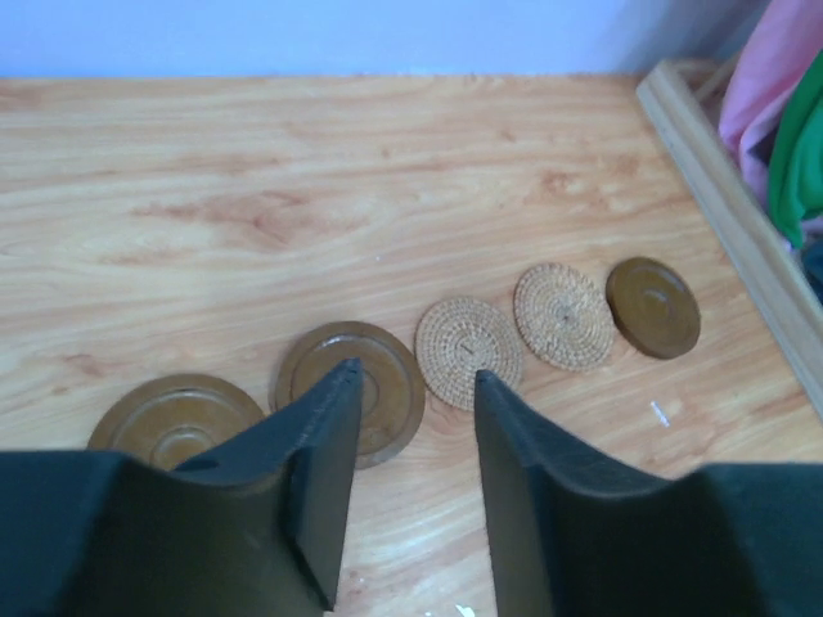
Tell me the distance from the viewpoint to the tan woven coaster located at column 464, row 337.
a. 78.7 cm
b. 22.5 cm
c. 147.2 cm
d. 42.0 cm
d
find the forward offset of the dark brown coaster located at column 656, row 309 from the fingertips along the approach axis
a. 47.1 cm
b. 87.8 cm
c. 25.3 cm
c
